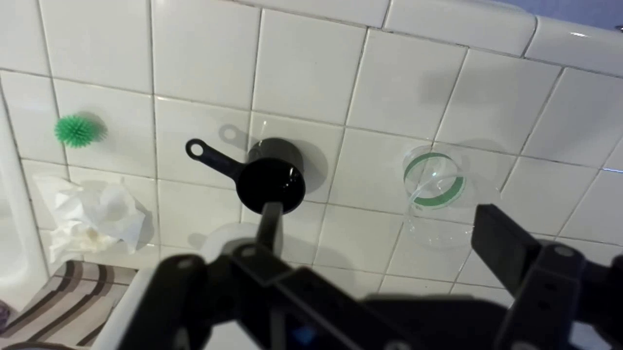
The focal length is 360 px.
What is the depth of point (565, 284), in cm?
9.4
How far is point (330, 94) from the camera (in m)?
0.406
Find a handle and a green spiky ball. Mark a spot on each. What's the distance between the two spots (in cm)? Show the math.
Handle: pixel (219, 160), depth ~ 37.6 cm
Green spiky ball: pixel (77, 131), depth ~ 39.5 cm
Offset across the image ~ 16.6 cm
Depth offset = 39.5 - 37.6 = 1.9 cm
Straight-line distance = sqrt(offset across the image**2 + depth offset**2) = sqrt(16.6**2 + 1.9**2) = 16.7 cm
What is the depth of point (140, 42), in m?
0.377
